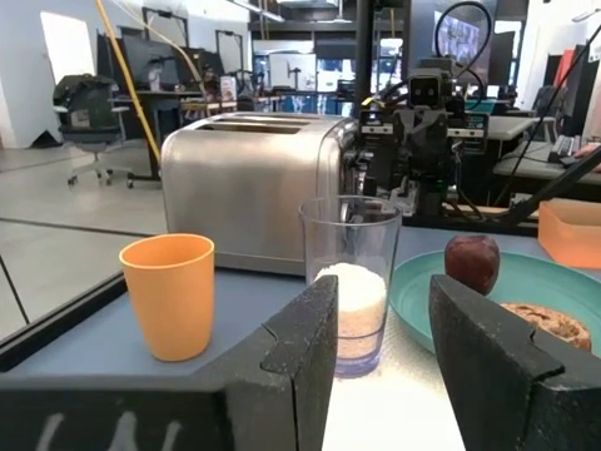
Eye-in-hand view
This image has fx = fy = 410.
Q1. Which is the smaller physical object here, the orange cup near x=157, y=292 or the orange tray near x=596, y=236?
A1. the orange cup

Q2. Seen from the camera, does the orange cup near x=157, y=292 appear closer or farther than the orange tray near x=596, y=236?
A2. closer

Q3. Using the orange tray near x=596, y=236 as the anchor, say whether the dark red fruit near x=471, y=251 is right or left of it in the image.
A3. left

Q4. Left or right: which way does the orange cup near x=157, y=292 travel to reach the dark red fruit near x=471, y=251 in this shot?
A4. right

